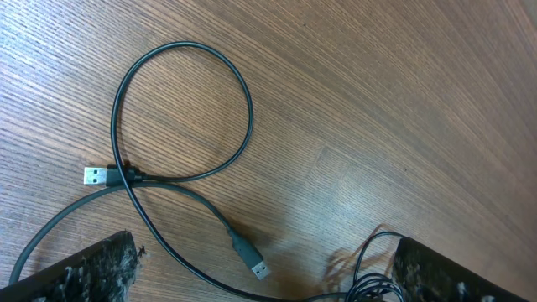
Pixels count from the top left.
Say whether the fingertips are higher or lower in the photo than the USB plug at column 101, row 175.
Lower.
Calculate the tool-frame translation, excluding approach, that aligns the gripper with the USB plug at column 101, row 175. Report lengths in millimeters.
Left: 110 mm and down: 21 mm.
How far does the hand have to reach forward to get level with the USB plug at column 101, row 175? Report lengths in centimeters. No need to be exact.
~8 cm.
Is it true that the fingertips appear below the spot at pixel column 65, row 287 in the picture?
No.
